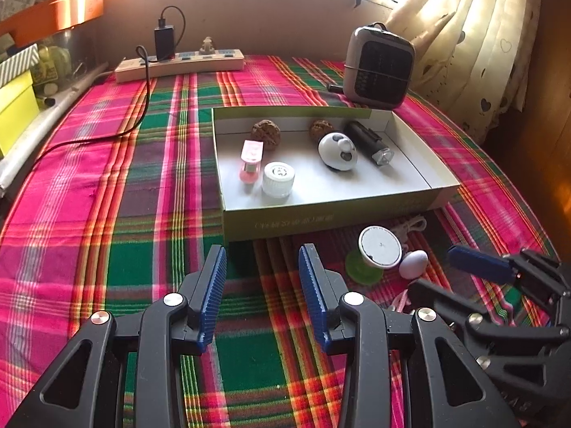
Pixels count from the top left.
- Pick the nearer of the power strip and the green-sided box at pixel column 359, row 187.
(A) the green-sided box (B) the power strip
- (A) the green-sided box
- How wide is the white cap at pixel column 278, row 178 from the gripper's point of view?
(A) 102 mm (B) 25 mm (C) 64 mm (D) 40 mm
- (B) 25 mm
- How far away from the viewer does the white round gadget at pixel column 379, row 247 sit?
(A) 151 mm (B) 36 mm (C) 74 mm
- (A) 151 mm
